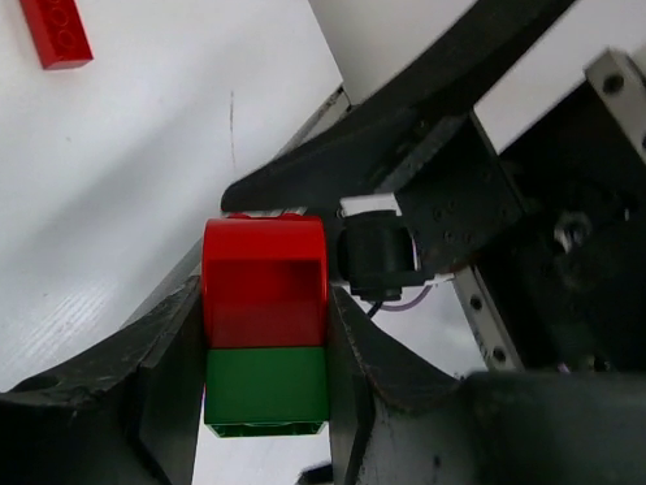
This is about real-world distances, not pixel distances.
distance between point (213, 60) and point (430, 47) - 385mm.
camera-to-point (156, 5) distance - 446mm.
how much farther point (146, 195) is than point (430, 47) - 258mm.
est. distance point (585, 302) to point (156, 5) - 436mm.
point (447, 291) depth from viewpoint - 914mm.
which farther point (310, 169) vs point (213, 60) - Point (213, 60).
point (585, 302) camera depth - 154mm.
